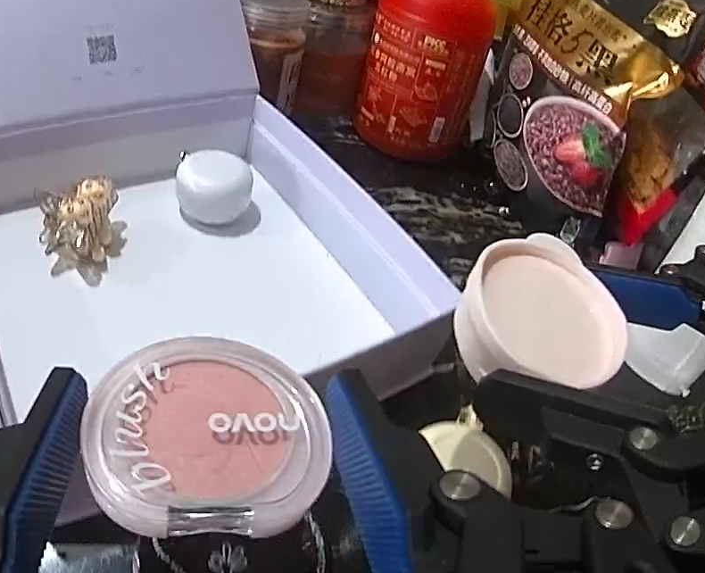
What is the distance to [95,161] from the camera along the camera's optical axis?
12.95 inches

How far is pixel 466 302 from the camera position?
0.16 metres

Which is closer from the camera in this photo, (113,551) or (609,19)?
(113,551)

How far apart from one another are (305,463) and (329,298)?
0.713 feet

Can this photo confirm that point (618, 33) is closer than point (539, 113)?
Yes

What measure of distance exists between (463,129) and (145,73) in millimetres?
292

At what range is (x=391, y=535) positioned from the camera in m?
0.08

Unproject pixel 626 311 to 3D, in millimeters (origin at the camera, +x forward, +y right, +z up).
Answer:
(180, 100, -11)

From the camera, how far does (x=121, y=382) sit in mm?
112

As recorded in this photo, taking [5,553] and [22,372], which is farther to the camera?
[22,372]

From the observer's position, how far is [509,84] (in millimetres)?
450

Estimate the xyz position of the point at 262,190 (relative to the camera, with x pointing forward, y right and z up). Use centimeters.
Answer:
(38.7, -6.4, 6.9)

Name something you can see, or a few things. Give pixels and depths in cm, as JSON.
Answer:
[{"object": "red canister", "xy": [421, 61], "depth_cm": 40.6}]

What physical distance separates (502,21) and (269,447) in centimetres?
50.2

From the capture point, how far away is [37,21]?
27.5 centimetres

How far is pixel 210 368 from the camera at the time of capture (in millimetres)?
122

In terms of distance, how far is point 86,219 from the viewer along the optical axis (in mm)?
271

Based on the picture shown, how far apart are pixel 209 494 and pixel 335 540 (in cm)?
14.9
